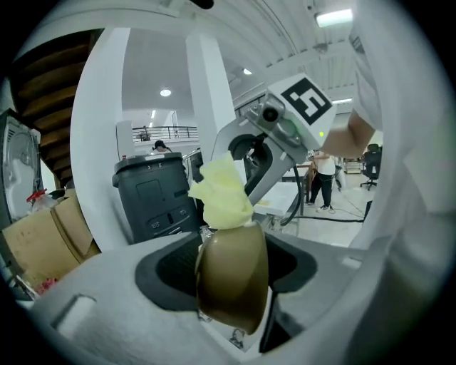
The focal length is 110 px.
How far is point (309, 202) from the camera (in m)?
2.062
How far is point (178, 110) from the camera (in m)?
4.660
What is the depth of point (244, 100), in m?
5.348
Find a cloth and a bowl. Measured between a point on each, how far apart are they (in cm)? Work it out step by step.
Cloth: pixel (223, 196), depth: about 8.4 cm
Bowl: pixel (229, 275), depth: about 7.3 cm
Difference across the image: about 6.8 cm
Depth difference = 8.4 - 7.3 = 1.1 cm
Straight-line distance = sqrt(difference across the image^2 + depth difference^2) = sqrt(6.8^2 + 1.1^2) = 6.9 cm
